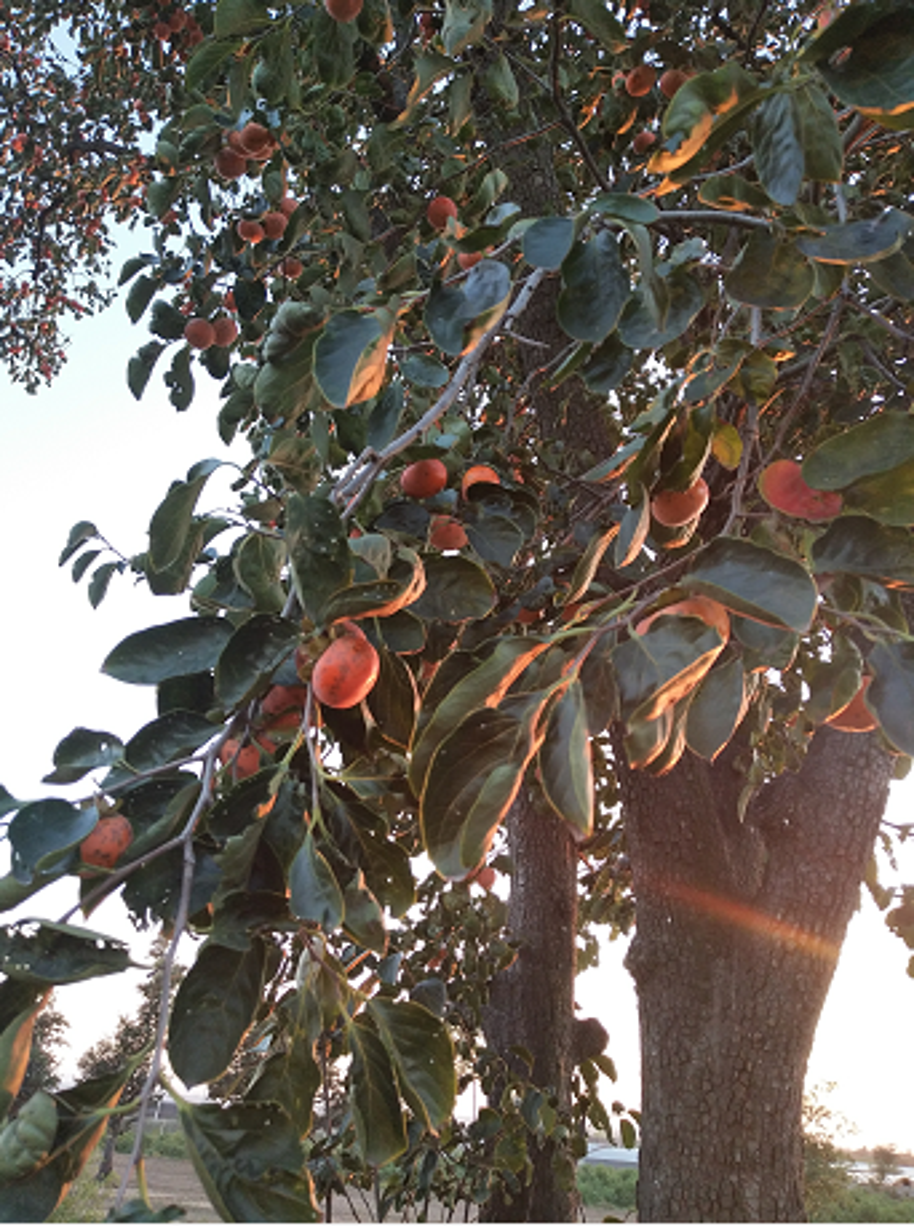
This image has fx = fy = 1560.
<question>How much jaw opening does the green leaf seen at <477, 781> require?</question>
<answer>approximately 6.1 centimetres</answer>
<question>How far are the green leaf seen at <477, 781> and the ripe persimmon seen at <346, 669> from each other?</question>
<answer>approximately 11.8 centimetres</answer>
<question>What would you say the width of the ripe persimmon seen at <346, 669> is?</question>
<answer>approximately 5.5 centimetres</answer>
<question>What depth does the camera see the green leaf seen at <477, 781> at?</question>
<answer>approximately 106.8 centimetres</answer>
